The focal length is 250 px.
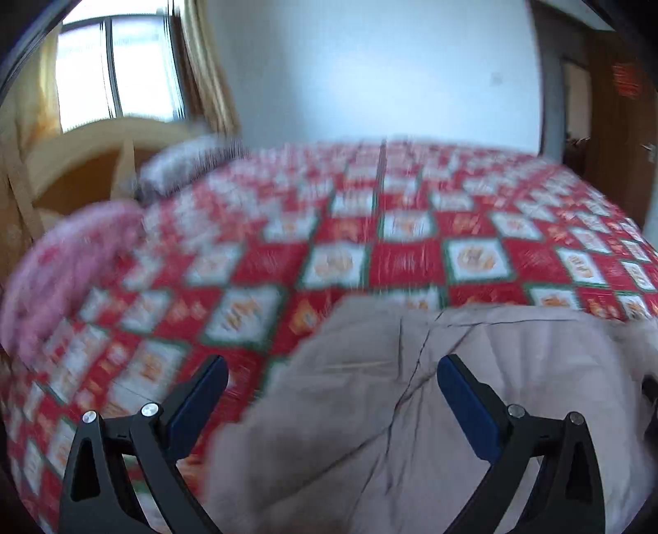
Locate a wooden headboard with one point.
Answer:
(82, 164)

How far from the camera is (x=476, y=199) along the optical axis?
1.351 ft

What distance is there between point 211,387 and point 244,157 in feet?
4.247

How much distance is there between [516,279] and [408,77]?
1.910 m

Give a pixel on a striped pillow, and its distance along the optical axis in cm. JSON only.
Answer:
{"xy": [185, 169], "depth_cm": 85.1}

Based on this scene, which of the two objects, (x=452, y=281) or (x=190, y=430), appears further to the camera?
(x=452, y=281)

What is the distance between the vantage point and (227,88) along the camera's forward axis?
125.9 centimetres

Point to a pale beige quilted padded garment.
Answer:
(432,390)

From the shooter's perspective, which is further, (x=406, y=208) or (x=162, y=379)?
(x=406, y=208)

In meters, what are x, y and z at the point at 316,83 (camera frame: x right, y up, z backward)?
(-0.112, 1.550, -1.508)

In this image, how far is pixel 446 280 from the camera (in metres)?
0.266

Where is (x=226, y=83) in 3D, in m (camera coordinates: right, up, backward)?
(-0.728, 1.386, -1.233)

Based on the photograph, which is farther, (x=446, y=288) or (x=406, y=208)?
(x=406, y=208)

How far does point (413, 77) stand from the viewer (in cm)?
133.4

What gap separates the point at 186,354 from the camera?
0.768 ft

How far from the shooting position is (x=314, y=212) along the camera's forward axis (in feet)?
1.432

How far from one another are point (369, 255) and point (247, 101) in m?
2.149

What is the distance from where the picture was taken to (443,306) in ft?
0.789

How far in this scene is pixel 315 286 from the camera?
0.296 m

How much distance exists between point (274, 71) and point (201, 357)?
7.175 feet

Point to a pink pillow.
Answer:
(62, 271)
